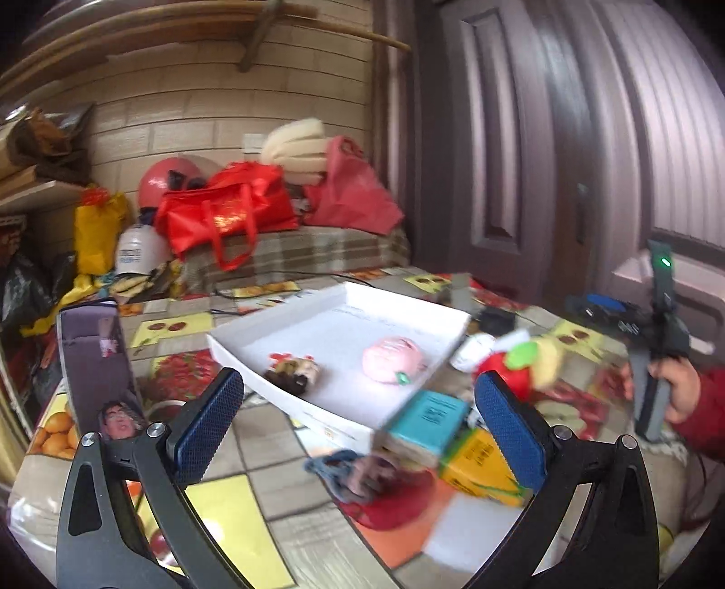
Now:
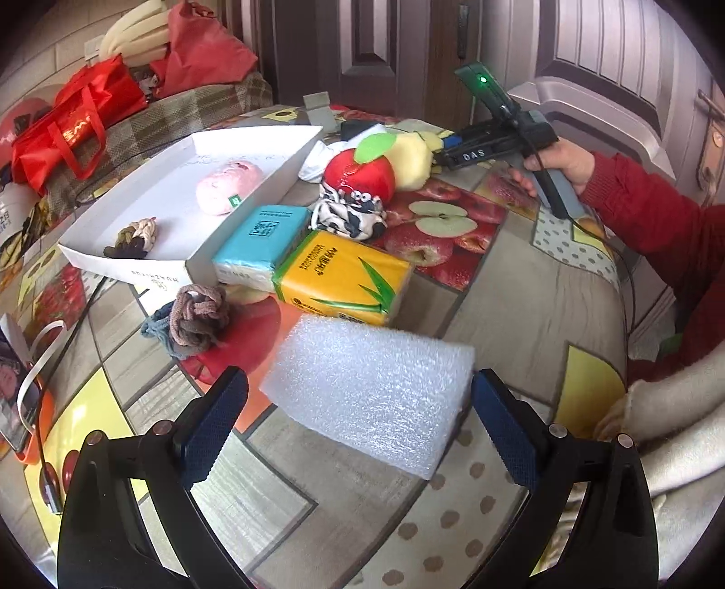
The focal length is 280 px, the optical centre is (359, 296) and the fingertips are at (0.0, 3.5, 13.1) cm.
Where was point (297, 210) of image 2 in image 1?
[458, 402]
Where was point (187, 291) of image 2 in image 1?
[379, 456]
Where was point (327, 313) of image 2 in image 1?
[478, 494]
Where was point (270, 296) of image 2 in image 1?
[427, 470]
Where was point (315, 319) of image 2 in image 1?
[468, 497]
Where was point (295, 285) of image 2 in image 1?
[458, 470]
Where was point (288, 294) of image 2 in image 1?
[450, 474]
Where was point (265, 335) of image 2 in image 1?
[420, 500]
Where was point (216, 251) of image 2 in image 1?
[392, 424]
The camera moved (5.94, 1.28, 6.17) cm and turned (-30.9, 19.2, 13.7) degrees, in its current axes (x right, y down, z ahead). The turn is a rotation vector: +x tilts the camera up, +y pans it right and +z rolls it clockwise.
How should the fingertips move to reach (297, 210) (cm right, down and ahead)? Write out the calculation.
Same point in image 1: (458, 402)
Lens distortion: too large to triangulate
Depth by eye ≈ 20.7 cm
Right of the camera ≈ -4.8 cm
Down from the camera ≈ -6.8 cm
Offset = (right, down, depth) - fingertips = (-4.8, -6.8, 20.7) - (0.0, 3.5, 13.1) = (-4.8, -10.3, 7.6) cm
Would closing now pinch that exact spot? no
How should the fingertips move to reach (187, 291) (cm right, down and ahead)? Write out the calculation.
Same point in image 1: (379, 456)
Lens distortion: too large to triangulate
Depth by eye ≈ 13.8 cm
Right of the camera ≈ -9.7 cm
Down from the camera ≈ -0.3 cm
Offset = (right, down, depth) - fingertips = (-9.7, -0.3, 13.8) - (0.0, 3.5, 13.1) = (-9.7, -3.8, 0.7) cm
Would closing now pinch that exact spot? no
